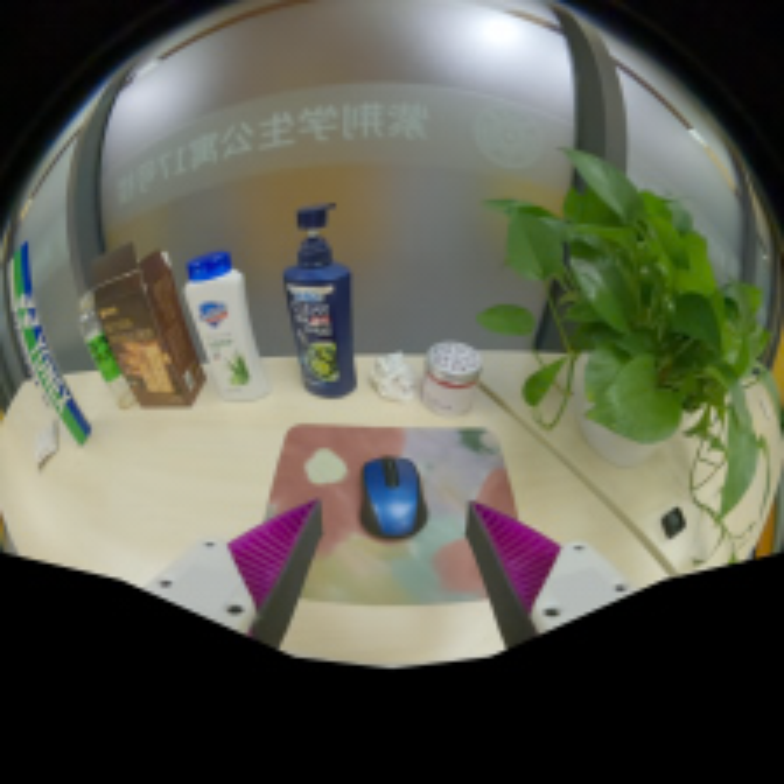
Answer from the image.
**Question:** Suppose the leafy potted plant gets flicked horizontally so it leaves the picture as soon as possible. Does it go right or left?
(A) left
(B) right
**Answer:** B

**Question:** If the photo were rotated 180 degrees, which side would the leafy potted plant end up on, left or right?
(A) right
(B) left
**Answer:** B

